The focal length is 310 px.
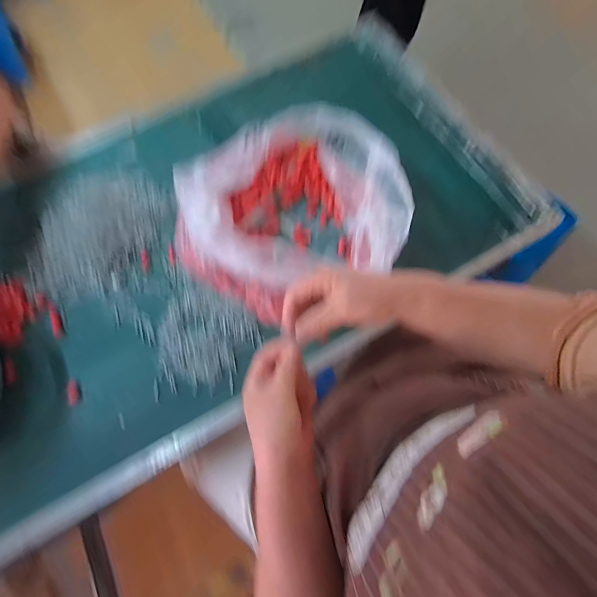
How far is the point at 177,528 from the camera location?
43.52 inches

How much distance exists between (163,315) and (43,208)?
0.997ft

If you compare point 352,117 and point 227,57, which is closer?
point 352,117

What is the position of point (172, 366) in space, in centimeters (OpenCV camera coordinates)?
(-19.4, 10.4, 47.5)

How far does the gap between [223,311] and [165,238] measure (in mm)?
172

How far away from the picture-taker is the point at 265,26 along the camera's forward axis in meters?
1.615

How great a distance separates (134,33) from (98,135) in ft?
5.127

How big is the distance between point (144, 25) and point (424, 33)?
1.443 m

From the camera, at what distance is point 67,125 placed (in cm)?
172.2

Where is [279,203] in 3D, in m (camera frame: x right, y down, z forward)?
(-0.034, -0.169, 0.550)

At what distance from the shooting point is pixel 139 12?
1.639 metres

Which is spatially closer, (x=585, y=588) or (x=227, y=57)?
(x=585, y=588)

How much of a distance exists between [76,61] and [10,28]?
0.326 meters

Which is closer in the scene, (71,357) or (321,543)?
(321,543)

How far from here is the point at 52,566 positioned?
35.67 inches

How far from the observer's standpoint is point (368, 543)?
244mm

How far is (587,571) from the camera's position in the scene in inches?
5.91

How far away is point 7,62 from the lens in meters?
1.587

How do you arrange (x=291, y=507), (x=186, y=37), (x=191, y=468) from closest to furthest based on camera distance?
1. (x=291, y=507)
2. (x=191, y=468)
3. (x=186, y=37)

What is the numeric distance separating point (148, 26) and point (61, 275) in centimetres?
184.2

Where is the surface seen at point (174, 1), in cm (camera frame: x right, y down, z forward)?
(-64.6, -155.2, 160.9)

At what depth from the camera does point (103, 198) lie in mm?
548

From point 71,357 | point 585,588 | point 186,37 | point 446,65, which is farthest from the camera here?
point 186,37
